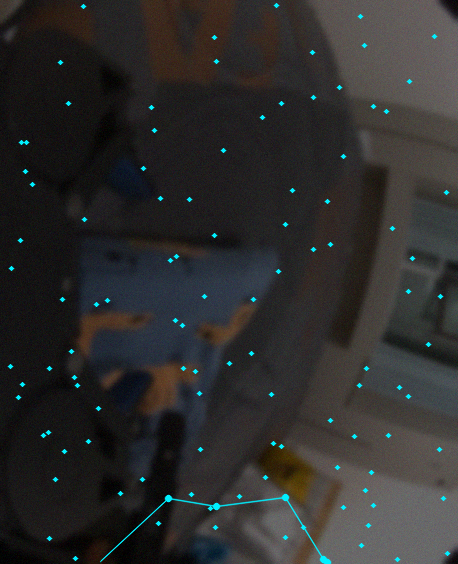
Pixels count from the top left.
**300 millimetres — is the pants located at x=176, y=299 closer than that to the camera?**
yes

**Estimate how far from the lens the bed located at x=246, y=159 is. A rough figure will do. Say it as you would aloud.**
two hundred forty-two millimetres

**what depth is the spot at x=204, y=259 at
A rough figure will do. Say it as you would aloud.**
one hundred fifty-five millimetres

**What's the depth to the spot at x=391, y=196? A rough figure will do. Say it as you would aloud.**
one thousand four hundred thirty millimetres

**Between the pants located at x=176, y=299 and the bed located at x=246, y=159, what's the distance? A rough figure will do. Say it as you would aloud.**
one hundred seventy-seven millimetres

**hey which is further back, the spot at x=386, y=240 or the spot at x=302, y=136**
the spot at x=386, y=240

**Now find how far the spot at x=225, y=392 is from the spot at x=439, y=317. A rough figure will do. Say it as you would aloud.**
two thousand two hundred twenty-one millimetres

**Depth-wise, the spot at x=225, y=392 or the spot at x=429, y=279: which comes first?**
the spot at x=225, y=392

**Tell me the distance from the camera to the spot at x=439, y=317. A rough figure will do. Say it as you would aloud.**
one thousand five hundred eighty-two millimetres

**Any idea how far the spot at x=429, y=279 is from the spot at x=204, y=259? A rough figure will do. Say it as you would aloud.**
two thousand six hundred sixty-three millimetres

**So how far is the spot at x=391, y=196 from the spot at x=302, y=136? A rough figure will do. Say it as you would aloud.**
one thousand five hundred seventy-three millimetres

